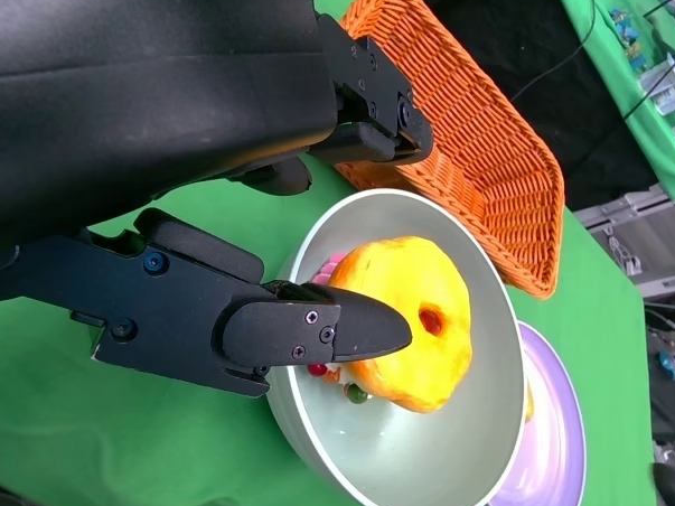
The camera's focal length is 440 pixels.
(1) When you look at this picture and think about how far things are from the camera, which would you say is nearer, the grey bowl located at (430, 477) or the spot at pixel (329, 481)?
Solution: The spot at pixel (329, 481)
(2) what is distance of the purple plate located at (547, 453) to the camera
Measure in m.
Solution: 0.443m
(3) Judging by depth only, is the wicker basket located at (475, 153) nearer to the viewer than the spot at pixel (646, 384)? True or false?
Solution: True
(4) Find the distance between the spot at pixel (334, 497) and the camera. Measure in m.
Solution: 0.303m
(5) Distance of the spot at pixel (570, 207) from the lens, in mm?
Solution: 1040mm
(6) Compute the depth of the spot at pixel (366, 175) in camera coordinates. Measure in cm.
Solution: 38.1cm
